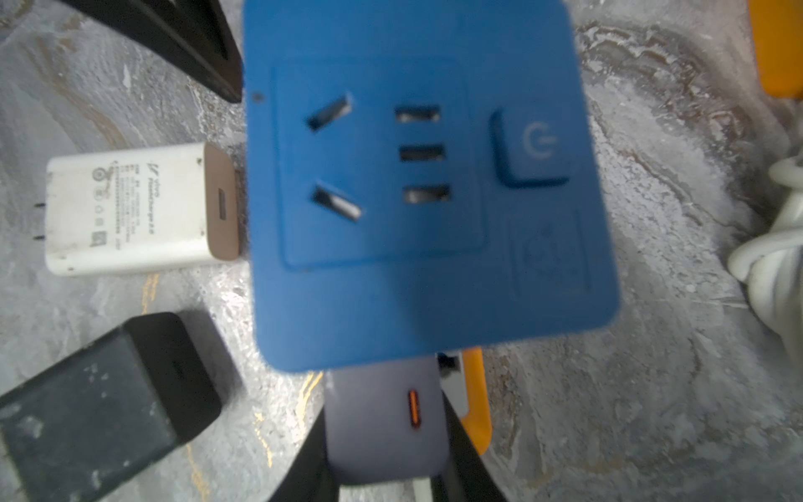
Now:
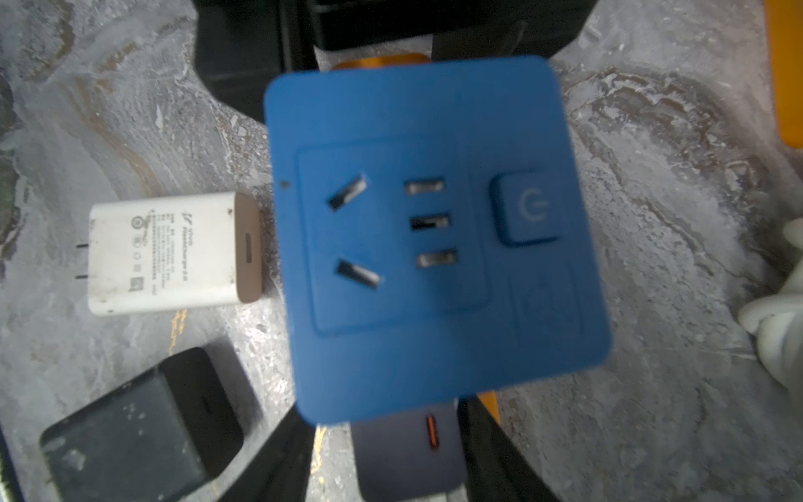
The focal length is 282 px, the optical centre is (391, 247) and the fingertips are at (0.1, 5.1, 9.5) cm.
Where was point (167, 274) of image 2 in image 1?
[131, 228]
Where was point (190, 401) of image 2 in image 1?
[159, 364]
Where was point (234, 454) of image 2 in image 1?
[210, 421]
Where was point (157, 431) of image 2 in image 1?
[122, 392]
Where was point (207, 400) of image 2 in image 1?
[179, 365]
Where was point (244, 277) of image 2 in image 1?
[216, 233]
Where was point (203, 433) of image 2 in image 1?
[173, 396]
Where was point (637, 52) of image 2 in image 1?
[618, 6]
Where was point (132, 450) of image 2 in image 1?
[95, 414]
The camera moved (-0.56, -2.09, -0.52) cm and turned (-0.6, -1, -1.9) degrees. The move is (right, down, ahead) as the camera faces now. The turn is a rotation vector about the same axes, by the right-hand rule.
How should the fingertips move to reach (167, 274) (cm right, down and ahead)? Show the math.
Match in image 1: (131, 228)
Lens distortion: small
Corrected for the turn = (131, 228) rotated by (0.6, 1, 1.9) degrees = (141, 217)
Shift in y = 217 − 274 = -57 px
Pixels from centre = 217 − 247 = -30 px
Depth = (focal length × move down − pixels from centre × move ahead) ÷ shift = (282 × (-2.09) − (-30) × (-0.52)) ÷ (-57) = (-589.38 − 15.6) ÷ (-57) = -604.98 ÷ (-57) = 10.6 cm
Right of the camera = (x − centre x) × depth ÷ focal length = (167 − 391) × 10.6 ÷ 282 = -8.4 cm
Down from the camera = (y − centre y) × depth ÷ focal length = (274 − 247) × 10.6 ÷ 282 = 1.0 cm
From the fingertips = (right, down, depth) − fingertips = (-8.4, 1.0, 10.6) − (0.1, 5.1, 9.5) = (-8.5, -4.1, 1.1) cm
Between the fingers? no
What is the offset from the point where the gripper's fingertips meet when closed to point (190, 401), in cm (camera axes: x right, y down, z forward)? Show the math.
Match in image 1: (159, 364)
Lens distortion: small
Corrected for the turn = (159, 364) rotated by (0.6, 1, 1.9) degrees = (164, 351)
Shift in y = 351 − 401 = -50 px
Pixels from centre = 351 − 247 = 104 px
Depth = (focal length × move down − pixels from centre × move ahead) ÷ shift = (282 × (-2.09) − 104 × (-0.52)) ÷ (-50) = (-589.38 − (-54.08)) ÷ (-50) = -535.3 ÷ (-50) = 10.7 cm
Right of the camera ≈ -7.7 cm
Down from the camera ≈ 5.5 cm
From the fingertips = (right, down, depth) − fingertips = (-7.7, 5.5, 10.7) − (0.1, 5.1, 9.5) = (-7.8, 0.4, 1.2) cm
Between the fingers? no
